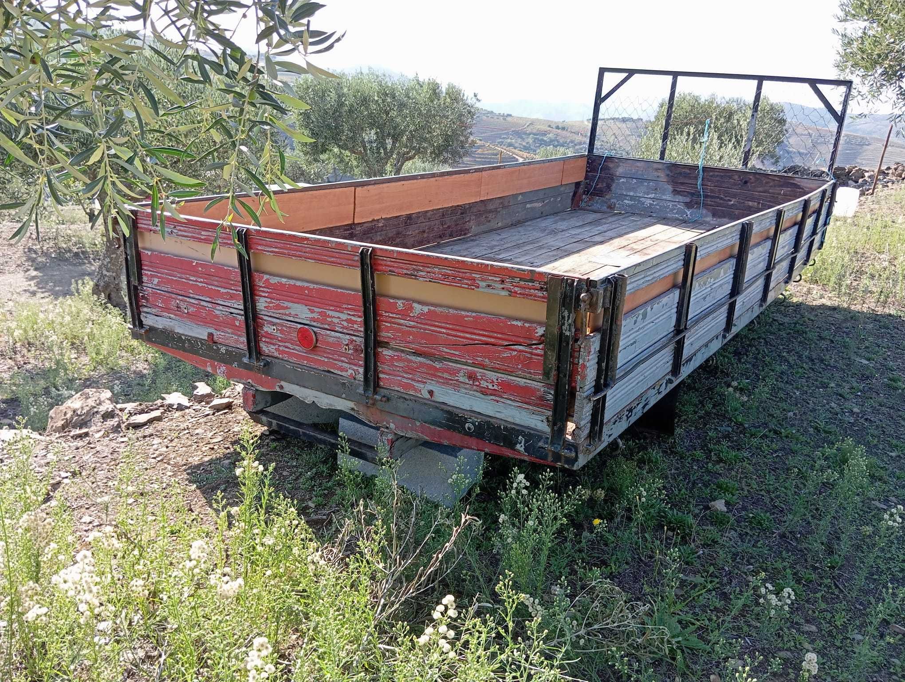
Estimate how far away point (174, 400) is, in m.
4.77
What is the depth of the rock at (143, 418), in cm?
442.6
